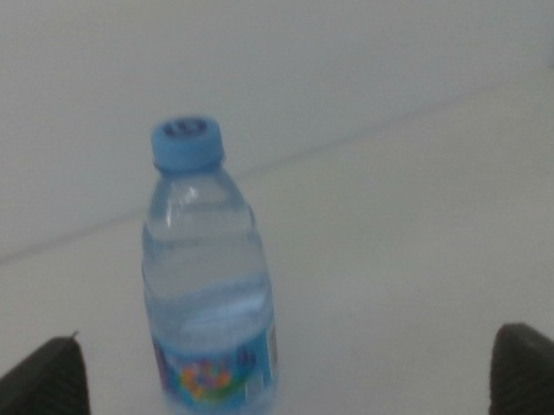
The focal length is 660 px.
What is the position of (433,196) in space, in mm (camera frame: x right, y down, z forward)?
(130, -9, 550)

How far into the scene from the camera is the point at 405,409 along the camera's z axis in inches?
14.25

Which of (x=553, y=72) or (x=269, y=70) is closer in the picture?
(x=269, y=70)

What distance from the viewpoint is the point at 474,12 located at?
0.688 m

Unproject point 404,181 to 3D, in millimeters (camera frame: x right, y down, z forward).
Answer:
(110, -22, 574)

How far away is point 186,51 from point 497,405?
0.465 metres

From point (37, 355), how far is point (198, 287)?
0.205 metres

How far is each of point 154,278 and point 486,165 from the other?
37.2 cm

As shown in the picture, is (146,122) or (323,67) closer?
(146,122)

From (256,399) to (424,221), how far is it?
0.732 feet

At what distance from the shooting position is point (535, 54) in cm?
77.0

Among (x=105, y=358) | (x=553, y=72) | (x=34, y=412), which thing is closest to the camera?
(x=34, y=412)

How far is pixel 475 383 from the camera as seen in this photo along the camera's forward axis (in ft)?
1.223

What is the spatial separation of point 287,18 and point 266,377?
332mm

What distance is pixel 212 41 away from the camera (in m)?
0.545

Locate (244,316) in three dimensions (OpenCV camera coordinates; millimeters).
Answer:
(-16, 55, 331)

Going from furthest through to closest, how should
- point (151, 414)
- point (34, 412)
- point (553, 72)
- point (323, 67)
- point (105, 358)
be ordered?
point (553, 72) > point (323, 67) > point (105, 358) > point (151, 414) > point (34, 412)

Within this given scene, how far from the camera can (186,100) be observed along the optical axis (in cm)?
55.5

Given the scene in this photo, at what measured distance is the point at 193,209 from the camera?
298 mm

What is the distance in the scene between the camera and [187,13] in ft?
1.712

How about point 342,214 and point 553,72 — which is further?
point 553,72

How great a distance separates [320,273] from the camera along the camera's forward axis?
0.473m

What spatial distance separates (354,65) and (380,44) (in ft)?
0.112
